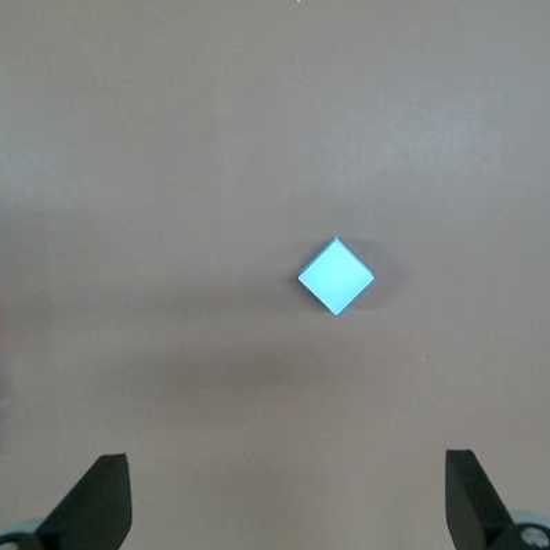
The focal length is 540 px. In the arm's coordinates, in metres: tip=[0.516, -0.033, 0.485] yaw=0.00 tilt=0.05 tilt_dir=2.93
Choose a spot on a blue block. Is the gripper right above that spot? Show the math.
Blue block: at (335, 277)
Where the gripper would land: (331, 279)
Offset right in the picture ≈ 0.004 m
Offset up in the picture ≈ 0.003 m
Picture right, in the arm's axes = (cos(yaw), sin(yaw)) = (cos(0.00), sin(0.00)) = (1.000, 0.000)
Picture up, in the arm's axes = (-sin(yaw), cos(yaw)) = (0.000, 1.000)
Move = offset right · picture right + offset up · picture up = 0.004 · (1.000, 0.000) + 0.003 · (0.000, 1.000) = (0.004, 0.003) m
New position = tip + move = (0.516, -0.033) + (0.004, 0.003) = (0.520, -0.030) m
Distance to move = √(0.004² + 0.003²) = 0.005 m
Lined up (within 0.02 m)? 0.005 < 0.02, so yes
